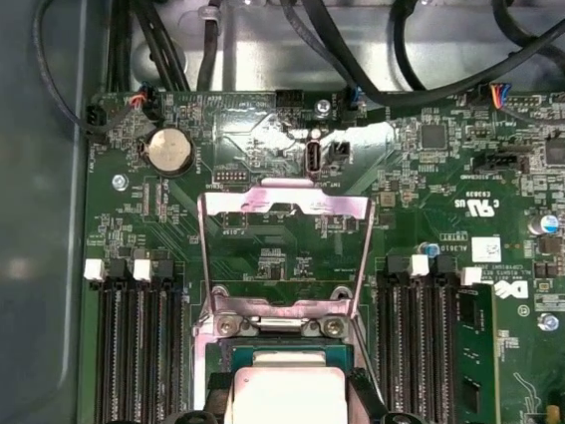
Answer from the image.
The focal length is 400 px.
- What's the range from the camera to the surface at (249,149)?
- Relative to the camera, the surface at (249,149) sits at a depth of 18.6 cm.
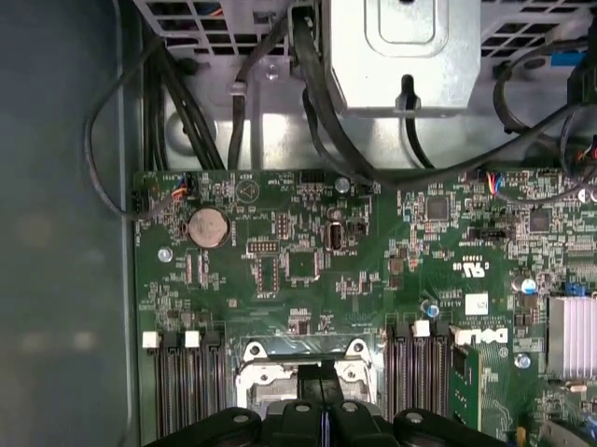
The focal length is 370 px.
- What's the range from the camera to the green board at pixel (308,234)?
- Relative to the camera, the green board at pixel (308,234) sits at a depth of 19.9 cm.
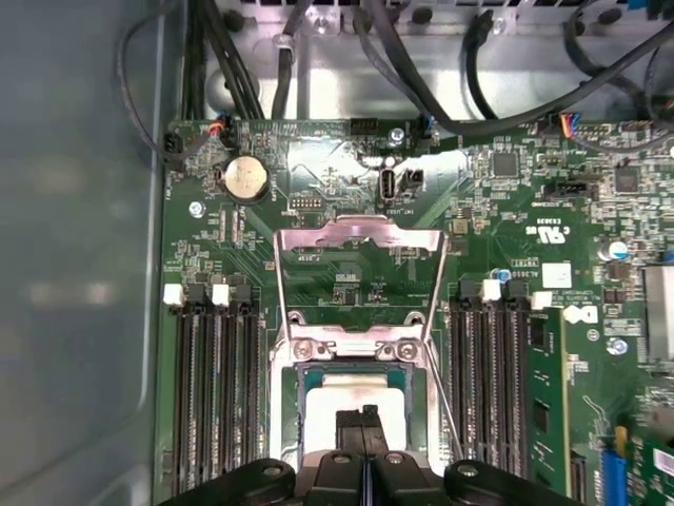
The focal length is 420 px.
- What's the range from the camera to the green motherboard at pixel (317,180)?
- Relative to the camera, the green motherboard at pixel (317,180) sits at a depth of 19.9 cm.
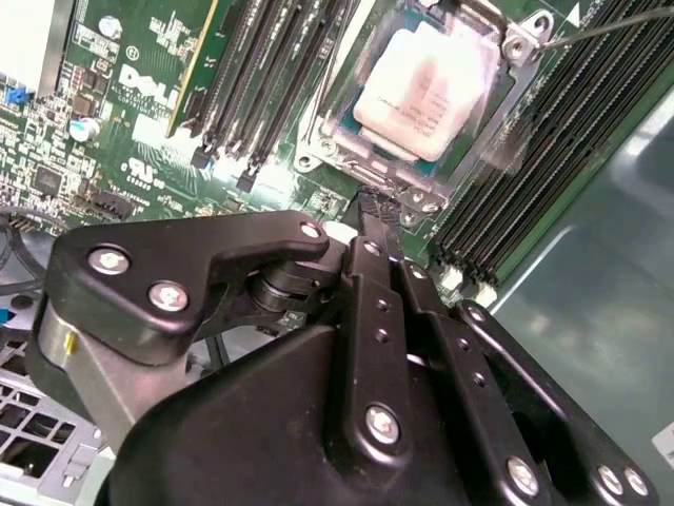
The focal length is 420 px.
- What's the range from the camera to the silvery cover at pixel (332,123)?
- Relative to the camera, the silvery cover at pixel (332,123) sits at a depth of 17.6 cm.
